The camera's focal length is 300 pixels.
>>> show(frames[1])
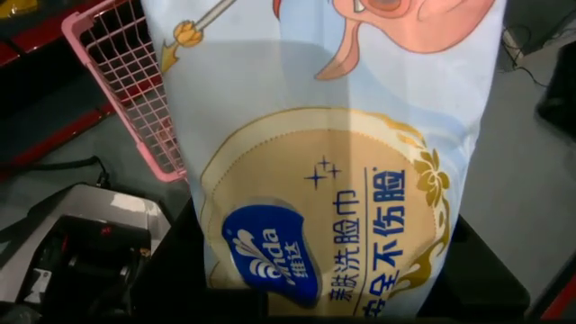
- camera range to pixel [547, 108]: 5 ft
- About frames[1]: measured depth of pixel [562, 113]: 5 ft
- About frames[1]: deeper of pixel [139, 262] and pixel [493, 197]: pixel [493, 197]
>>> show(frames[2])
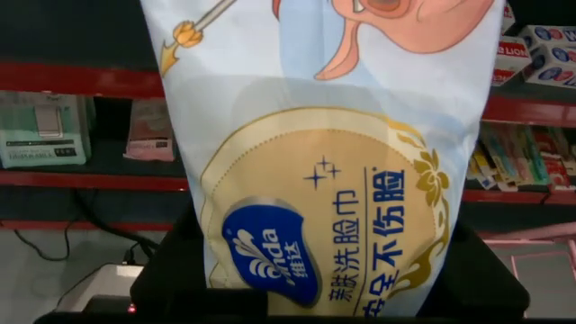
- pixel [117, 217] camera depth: 4 ft
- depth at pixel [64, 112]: 2 ft
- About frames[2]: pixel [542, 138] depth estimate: 3 ft
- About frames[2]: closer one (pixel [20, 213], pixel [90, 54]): pixel [90, 54]
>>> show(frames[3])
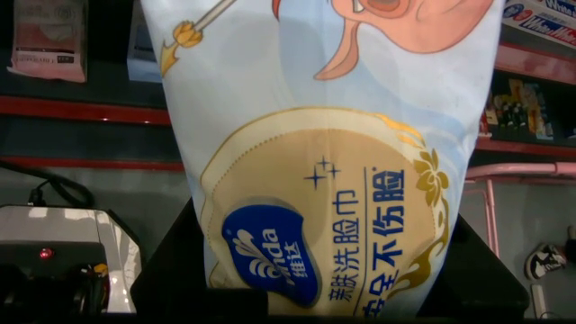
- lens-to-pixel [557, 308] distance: 5 ft
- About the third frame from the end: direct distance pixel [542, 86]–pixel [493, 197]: 2 ft
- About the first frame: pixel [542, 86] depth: 5 ft
